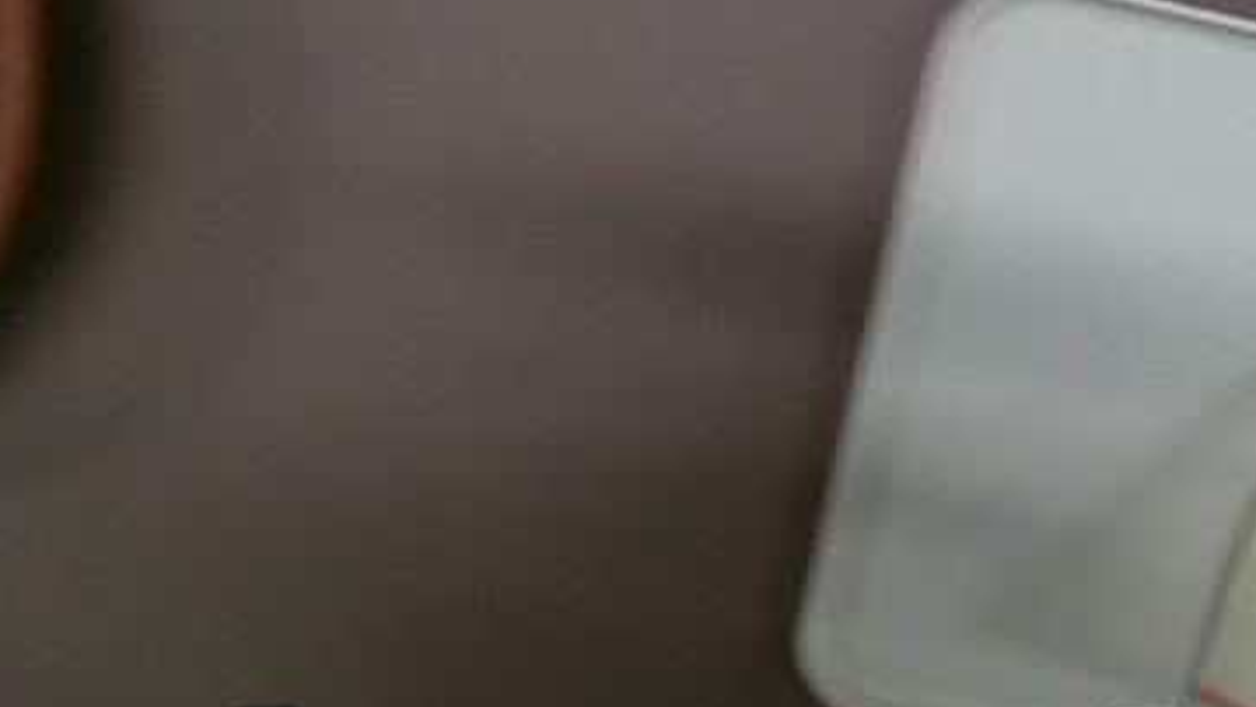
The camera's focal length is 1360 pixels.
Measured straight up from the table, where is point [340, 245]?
0 mm
